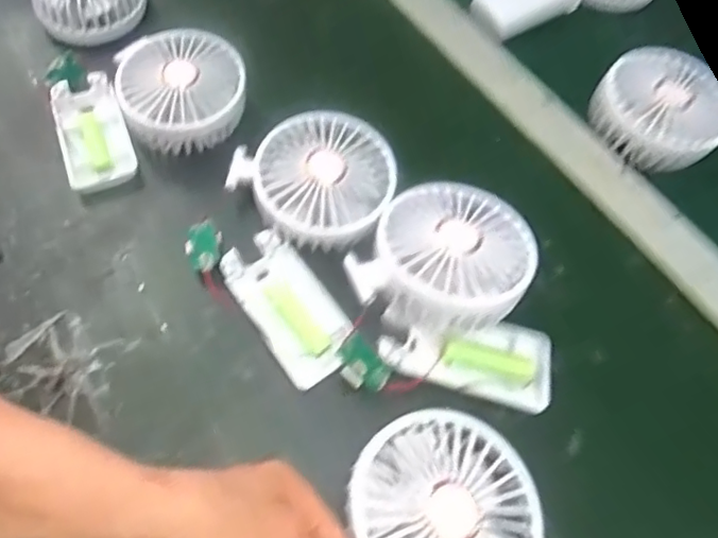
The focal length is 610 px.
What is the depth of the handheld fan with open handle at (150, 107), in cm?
42.1
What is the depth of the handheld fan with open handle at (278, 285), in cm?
37.7
